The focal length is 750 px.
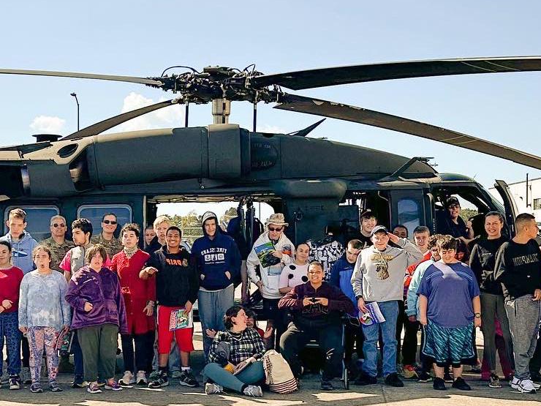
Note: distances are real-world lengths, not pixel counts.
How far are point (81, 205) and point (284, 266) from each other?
2.91 m

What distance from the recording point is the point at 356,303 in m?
8.42

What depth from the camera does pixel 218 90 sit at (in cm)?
950

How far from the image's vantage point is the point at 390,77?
27.4 feet

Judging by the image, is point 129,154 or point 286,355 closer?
point 286,355

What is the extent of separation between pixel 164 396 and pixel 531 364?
4.02m

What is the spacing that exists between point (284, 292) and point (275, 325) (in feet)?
1.25

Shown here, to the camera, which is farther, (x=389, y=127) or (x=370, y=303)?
(x=389, y=127)

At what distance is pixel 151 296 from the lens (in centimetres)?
801

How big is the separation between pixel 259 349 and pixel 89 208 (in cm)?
327

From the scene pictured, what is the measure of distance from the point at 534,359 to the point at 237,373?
3.29m

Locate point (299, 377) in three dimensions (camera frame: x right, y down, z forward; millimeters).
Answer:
(304, 1885, 8192)

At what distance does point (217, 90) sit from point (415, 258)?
318 centimetres

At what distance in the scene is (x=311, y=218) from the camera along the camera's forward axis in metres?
9.60

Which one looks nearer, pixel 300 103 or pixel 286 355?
pixel 286 355

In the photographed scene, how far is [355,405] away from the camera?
702cm

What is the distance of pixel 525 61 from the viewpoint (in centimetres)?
757

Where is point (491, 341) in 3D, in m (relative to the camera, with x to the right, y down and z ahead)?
(2.35, 1.48, 8.37)

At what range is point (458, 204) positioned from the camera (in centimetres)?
1014

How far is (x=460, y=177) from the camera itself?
1035 centimetres

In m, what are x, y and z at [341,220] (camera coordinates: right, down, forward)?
(0.89, 0.22, 9.79)
